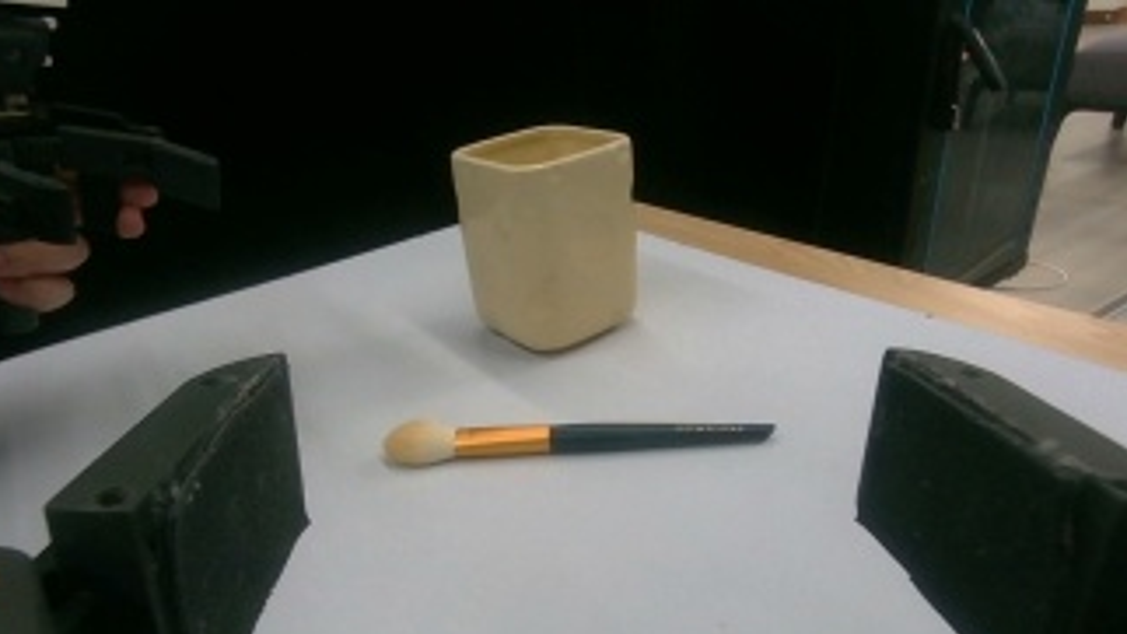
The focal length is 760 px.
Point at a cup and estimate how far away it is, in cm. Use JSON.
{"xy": [540, 180], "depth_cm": 39.0}
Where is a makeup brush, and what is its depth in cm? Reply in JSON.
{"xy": [421, 443], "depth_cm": 36.0}
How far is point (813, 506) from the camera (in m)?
0.307
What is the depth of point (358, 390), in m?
0.441
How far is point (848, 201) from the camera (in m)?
1.444
